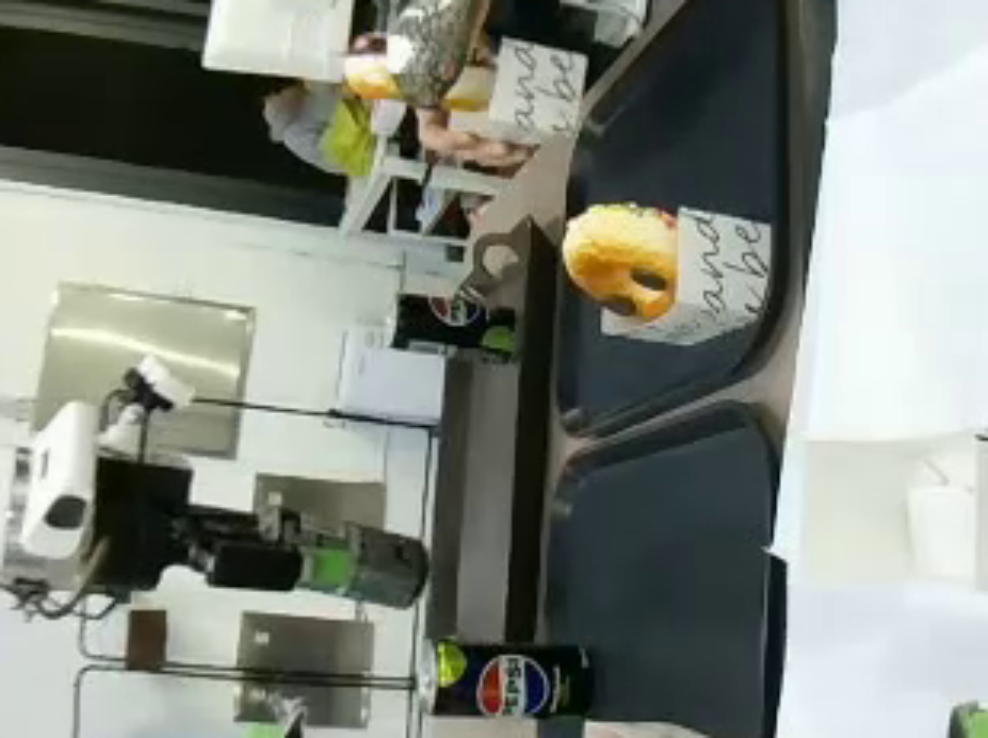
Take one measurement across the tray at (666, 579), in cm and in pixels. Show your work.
Physical span ≈ 17.3 cm
Edges: (663, 426), (663, 720)
Span in the image = 720 - 426 = 294 px
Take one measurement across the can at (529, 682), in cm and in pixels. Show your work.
Physical span ≈ 10.6 cm
Edges: (429, 677), (589, 685)
Span in the image = √((589 - 429)² + (685 - 677)²) = 160 px
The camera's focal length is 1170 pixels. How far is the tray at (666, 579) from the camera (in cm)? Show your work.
Depth = focal length × physical span / span in the image = 1170 × 17.3 / 294 = 68.8 cm
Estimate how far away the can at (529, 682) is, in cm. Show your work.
Depth = focal length × physical span / span in the image = 1170 × 10.6 / 160 = 77.5 cm
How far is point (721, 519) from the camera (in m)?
0.612
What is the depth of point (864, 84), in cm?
49.4
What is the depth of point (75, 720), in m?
3.240
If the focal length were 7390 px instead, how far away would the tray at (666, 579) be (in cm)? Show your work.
Depth = focal length × physical span / span in the image = 7390 × 17.3 / 294 = 434.9 cm
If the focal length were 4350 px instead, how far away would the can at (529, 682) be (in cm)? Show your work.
Depth = focal length × physical span / span in the image = 4350 × 10.6 / 160 = 288.2 cm
